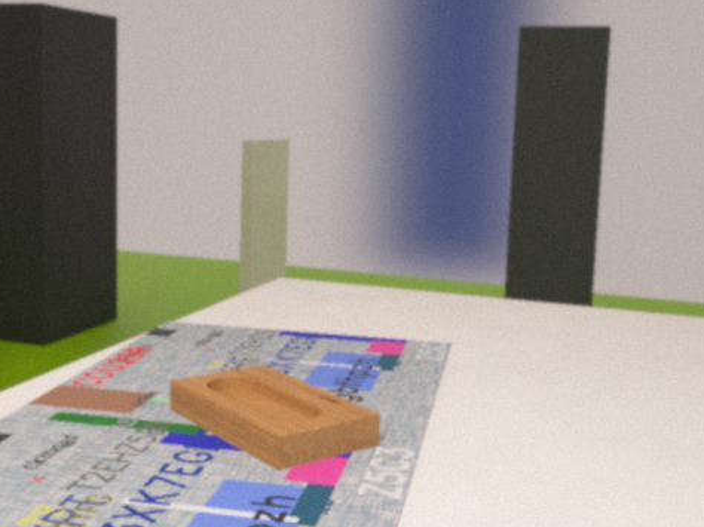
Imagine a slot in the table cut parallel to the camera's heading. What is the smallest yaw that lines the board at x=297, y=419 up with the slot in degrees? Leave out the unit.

39

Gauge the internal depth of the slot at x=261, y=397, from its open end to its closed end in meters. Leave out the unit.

0.008

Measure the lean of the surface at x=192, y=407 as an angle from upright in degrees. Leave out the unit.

0

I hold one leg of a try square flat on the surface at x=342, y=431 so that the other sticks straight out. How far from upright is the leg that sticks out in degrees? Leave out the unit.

89

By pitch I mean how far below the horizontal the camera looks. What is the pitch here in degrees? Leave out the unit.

9

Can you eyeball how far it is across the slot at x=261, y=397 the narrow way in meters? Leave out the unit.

0.033

